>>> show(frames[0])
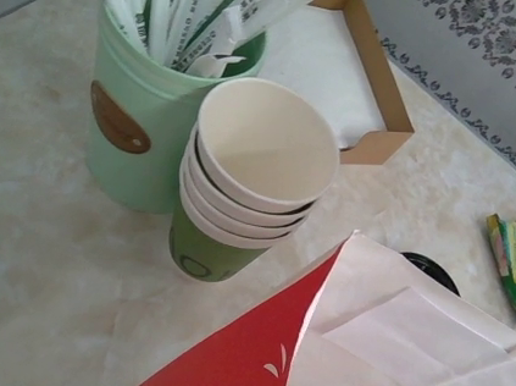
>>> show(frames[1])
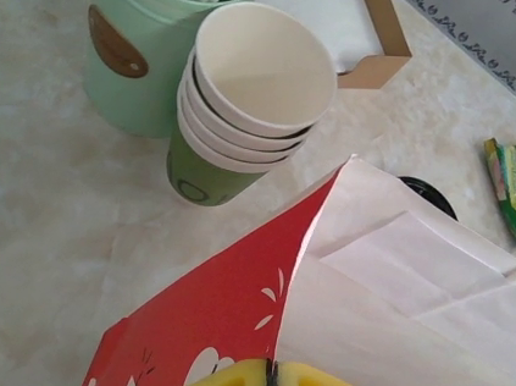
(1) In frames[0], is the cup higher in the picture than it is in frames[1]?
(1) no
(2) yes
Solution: (1)
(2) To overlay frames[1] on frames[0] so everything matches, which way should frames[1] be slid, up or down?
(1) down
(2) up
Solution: (1)
